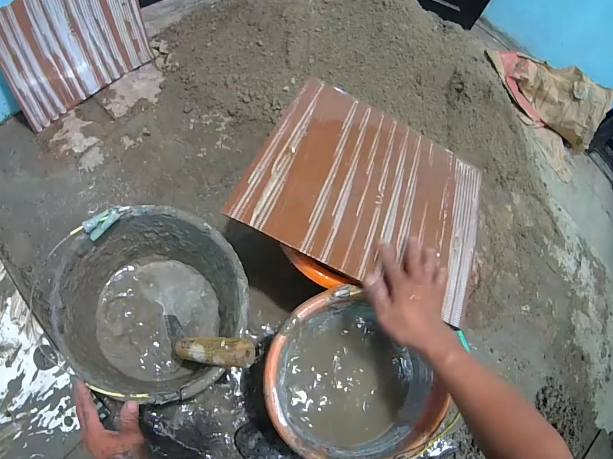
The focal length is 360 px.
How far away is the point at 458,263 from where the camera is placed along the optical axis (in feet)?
1.848

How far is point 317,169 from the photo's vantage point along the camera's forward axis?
565 millimetres

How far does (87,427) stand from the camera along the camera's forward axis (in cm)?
33.1

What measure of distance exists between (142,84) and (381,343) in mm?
866

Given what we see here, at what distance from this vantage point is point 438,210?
60.2cm

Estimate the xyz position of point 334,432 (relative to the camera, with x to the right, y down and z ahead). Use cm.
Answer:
(4.5, 31.6, 50.3)

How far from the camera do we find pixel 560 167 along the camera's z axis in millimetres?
1153

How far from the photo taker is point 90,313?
19.75 inches

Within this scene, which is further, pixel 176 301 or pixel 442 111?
pixel 442 111

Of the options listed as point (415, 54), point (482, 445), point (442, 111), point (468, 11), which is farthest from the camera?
point (468, 11)

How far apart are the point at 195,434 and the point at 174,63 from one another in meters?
0.929

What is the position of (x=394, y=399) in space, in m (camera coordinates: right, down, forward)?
(0.148, 0.283, 0.548)

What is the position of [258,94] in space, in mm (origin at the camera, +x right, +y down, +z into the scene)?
(-120, -341, 866)

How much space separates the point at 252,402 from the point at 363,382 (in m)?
0.200

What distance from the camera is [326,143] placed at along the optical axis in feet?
1.957

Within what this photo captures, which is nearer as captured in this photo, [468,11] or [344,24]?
[344,24]

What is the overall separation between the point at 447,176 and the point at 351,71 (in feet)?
1.271

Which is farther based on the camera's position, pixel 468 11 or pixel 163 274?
pixel 468 11

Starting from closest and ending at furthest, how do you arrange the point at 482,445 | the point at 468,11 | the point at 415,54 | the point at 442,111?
the point at 482,445, the point at 415,54, the point at 442,111, the point at 468,11

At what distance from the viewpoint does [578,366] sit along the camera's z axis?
0.793 m

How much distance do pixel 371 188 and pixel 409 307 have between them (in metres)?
0.214

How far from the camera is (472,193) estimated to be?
649 millimetres

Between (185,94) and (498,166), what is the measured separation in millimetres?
920
